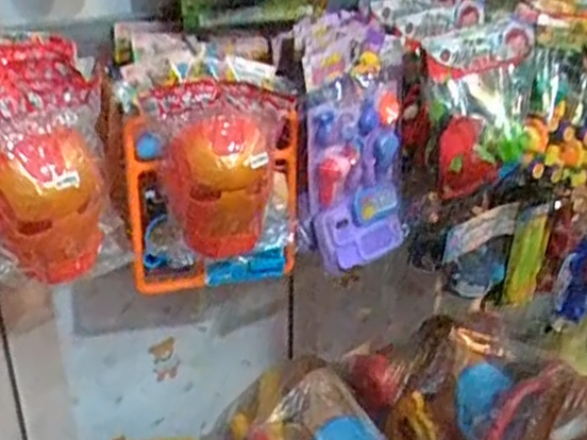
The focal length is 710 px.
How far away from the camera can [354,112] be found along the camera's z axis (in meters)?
1.127

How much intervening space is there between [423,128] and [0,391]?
3.109 ft

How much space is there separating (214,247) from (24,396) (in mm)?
617

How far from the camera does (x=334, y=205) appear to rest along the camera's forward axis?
1161 mm

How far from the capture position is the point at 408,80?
1.190 metres

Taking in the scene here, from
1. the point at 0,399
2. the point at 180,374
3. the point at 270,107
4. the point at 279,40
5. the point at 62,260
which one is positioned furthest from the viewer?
the point at 180,374

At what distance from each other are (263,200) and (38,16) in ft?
1.550

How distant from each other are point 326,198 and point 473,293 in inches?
16.70

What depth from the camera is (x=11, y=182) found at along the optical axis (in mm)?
857

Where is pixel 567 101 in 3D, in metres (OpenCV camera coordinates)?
(0.464, -0.201, 1.236)

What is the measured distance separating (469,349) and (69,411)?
0.913 m

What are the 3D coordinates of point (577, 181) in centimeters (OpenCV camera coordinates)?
(53.0, -7.2, 135.9)

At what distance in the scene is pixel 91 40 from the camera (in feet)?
3.854

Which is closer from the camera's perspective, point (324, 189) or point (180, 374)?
point (324, 189)

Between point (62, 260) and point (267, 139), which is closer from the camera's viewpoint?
point (62, 260)

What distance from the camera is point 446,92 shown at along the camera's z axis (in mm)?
1178

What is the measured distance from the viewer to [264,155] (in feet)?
3.294

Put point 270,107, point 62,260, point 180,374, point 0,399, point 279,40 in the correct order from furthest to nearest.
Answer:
point 180,374 → point 0,399 → point 279,40 → point 270,107 → point 62,260

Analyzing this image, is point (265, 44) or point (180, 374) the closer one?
point (265, 44)

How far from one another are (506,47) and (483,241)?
1.320 feet

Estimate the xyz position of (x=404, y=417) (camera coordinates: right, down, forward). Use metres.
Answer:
(0.261, 0.465, 1.698)

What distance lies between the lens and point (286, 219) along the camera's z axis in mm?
1129

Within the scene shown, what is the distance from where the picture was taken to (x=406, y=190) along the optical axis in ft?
4.275
